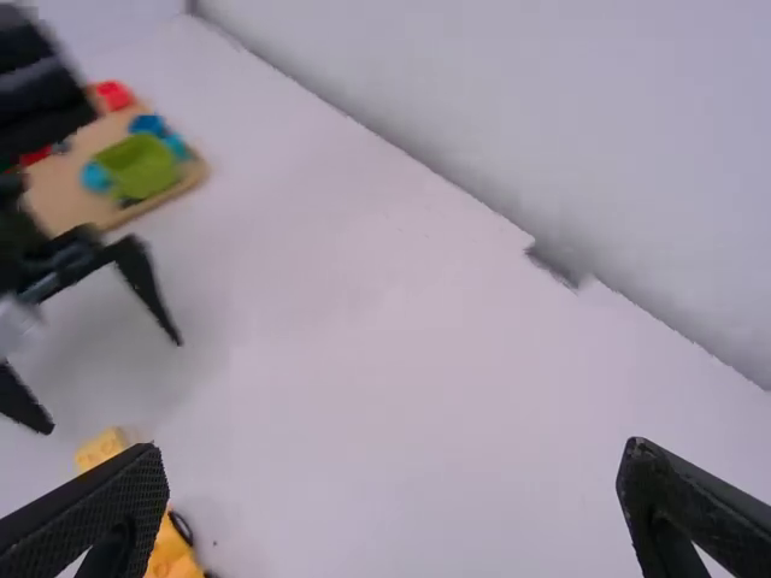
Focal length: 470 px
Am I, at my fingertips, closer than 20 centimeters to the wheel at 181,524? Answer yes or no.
No.
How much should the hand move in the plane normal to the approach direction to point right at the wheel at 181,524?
14.6 centimeters left and 21.7 centimeters down.
